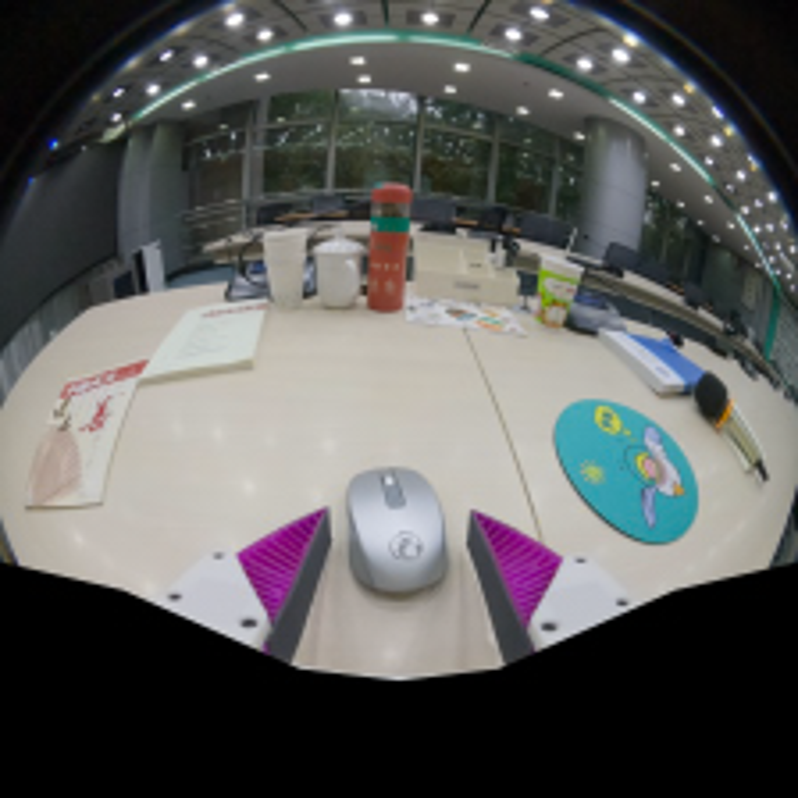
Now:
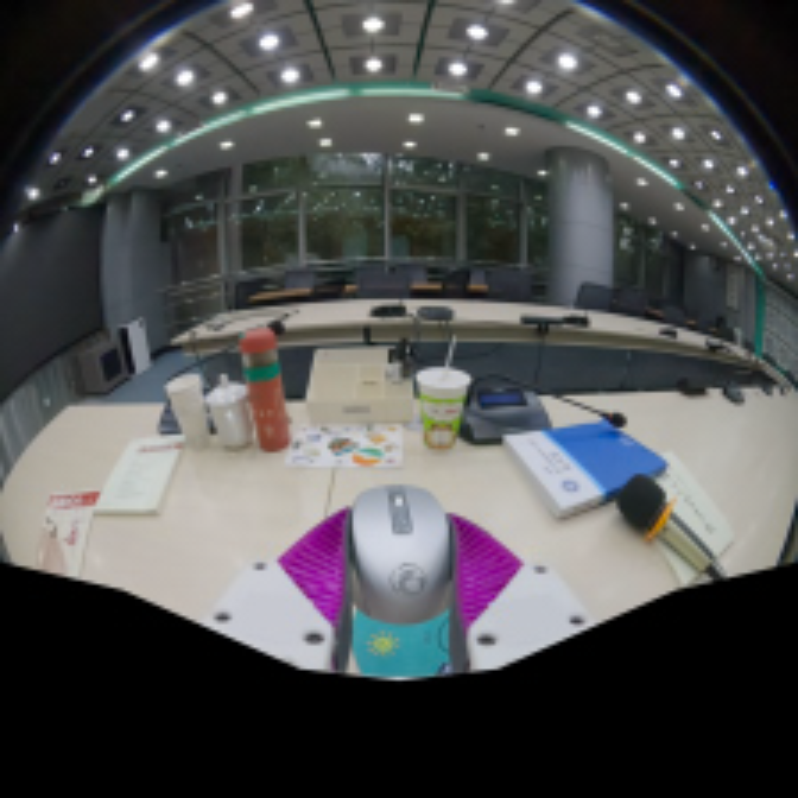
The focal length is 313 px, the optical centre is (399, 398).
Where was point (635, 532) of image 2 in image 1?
[707, 421]
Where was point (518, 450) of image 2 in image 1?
[616, 339]
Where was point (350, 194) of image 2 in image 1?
[378, 130]
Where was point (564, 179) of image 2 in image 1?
[602, 147]
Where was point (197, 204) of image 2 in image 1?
[221, 133]
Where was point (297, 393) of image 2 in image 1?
hidden
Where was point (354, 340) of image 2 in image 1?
hidden
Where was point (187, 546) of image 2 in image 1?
[311, 393]
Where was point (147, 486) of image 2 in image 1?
[228, 340]
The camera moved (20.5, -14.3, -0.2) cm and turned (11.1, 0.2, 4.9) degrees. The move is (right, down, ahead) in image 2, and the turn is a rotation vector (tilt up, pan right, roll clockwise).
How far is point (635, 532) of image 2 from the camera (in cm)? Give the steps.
Same point in image 1: (707, 421)
Lens distortion: too large to triangulate
Depth by eye ≈ 33.0 cm
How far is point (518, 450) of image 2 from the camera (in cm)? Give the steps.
Same point in image 1: (616, 339)
Lens distortion: too large to triangulate
Depth by eye ≈ 51.2 cm
